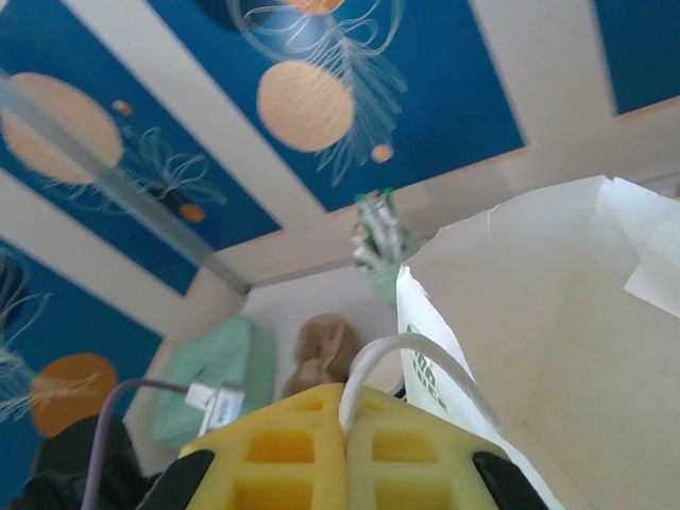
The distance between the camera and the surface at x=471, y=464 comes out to 2.4 in.
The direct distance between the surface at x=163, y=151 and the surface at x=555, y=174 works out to 29.9 in.
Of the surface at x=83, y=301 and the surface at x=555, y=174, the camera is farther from the surface at x=83, y=301.
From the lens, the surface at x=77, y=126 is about 34.0 in away.
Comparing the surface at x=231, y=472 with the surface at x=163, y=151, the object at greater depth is the surface at x=163, y=151.
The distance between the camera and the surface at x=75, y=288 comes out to 33.3 in.
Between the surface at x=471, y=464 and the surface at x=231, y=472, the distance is 1.4 in.
